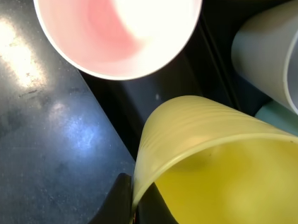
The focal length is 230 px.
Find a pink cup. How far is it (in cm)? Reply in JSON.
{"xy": [115, 26], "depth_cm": 18.0}
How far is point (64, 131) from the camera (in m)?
0.21
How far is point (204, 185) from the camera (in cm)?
14.5
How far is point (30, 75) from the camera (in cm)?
19.8
